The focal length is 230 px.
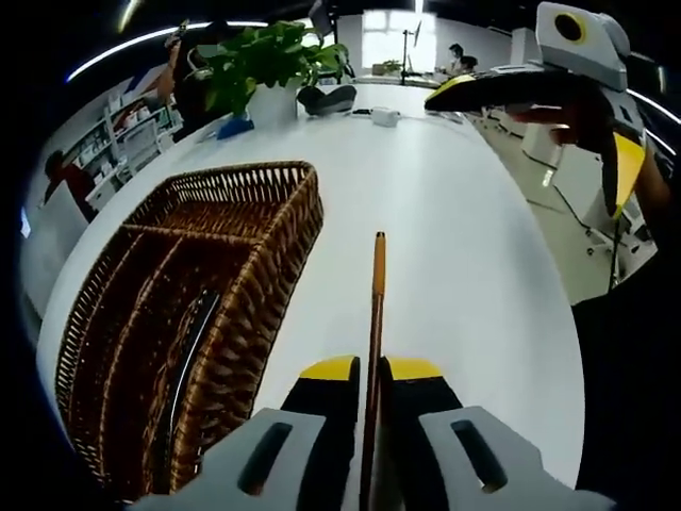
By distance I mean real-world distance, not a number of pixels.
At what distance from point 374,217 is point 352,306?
0.094 meters

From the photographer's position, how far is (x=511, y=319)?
0.134m

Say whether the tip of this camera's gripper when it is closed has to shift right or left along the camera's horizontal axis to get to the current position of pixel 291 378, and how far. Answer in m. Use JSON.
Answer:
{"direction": "left", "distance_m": 0.039}

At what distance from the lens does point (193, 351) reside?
0.113 meters

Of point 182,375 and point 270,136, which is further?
point 270,136

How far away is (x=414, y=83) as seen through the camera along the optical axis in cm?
215.2

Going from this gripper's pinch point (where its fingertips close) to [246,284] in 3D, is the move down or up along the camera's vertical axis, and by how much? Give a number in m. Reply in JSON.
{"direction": "up", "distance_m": 0.039}

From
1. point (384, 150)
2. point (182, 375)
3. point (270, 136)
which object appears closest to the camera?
point (182, 375)

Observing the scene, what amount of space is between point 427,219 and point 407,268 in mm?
65

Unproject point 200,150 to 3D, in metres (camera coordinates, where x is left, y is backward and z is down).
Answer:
(0.434, -0.441, -0.301)

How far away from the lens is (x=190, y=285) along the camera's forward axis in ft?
0.462

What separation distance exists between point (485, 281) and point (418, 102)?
0.806m

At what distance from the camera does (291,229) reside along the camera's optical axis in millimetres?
141

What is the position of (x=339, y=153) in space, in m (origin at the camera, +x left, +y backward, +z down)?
(0.031, -0.311, -0.162)

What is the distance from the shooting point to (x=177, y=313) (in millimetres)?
126

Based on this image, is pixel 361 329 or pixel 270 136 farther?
pixel 270 136

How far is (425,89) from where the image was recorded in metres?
1.093

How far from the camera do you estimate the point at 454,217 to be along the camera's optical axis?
0.681 ft

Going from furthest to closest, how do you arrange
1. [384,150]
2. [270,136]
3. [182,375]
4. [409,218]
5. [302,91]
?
1. [302,91]
2. [270,136]
3. [384,150]
4. [409,218]
5. [182,375]

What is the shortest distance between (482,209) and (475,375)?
0.178 meters

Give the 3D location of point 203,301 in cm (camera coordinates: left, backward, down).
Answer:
(12.0, -14.0, 3.1)

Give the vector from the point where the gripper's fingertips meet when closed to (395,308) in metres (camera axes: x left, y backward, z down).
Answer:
(-0.026, -0.023, -0.019)

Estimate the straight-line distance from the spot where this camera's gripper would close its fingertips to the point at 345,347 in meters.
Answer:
0.009

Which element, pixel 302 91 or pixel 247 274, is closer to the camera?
pixel 247 274

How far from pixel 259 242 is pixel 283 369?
0.253ft

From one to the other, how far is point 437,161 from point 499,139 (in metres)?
3.374

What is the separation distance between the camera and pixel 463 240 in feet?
0.615
